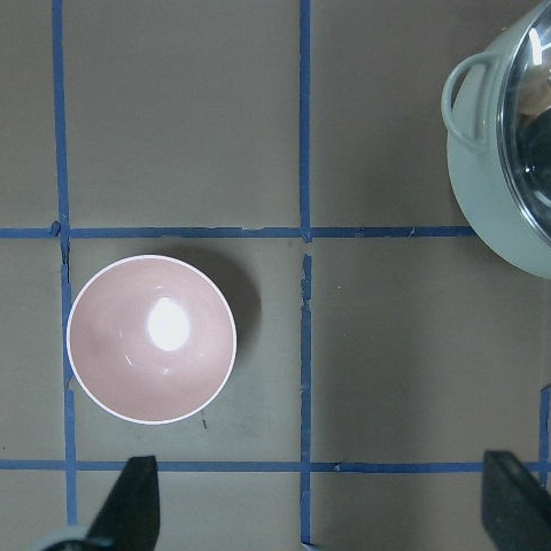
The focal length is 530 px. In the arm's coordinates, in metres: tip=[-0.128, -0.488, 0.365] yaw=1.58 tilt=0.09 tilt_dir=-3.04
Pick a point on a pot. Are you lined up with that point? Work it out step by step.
Pot: pixel (541, 121)
Where the gripper would land: (294, 326)
Gap right in the image ≈ 0.219 m
Gap up in the image ≈ 0.183 m
Image right, in the arm's axes = (cos(yaw), sin(yaw)) = (cos(1.58), sin(1.58)) = (-0.009, 1.000)
Image up, in the arm's axes = (-sin(yaw), cos(yaw)) = (-1.000, -0.009)
Move = gap right × image right + gap up × image up = 0.219 × (-0.009, 1.000) + 0.183 × (-1.000, -0.009) = (-0.185, 0.217) m
Target = tip + move = (-0.128, -0.488) + (-0.185, 0.217) = (-0.313, -0.271) m
Length of the move = √((-0.185)² + 0.217²) = 0.285 m
Lined up (within 0.02 m)? 0.285 ≥ 0.02, so no
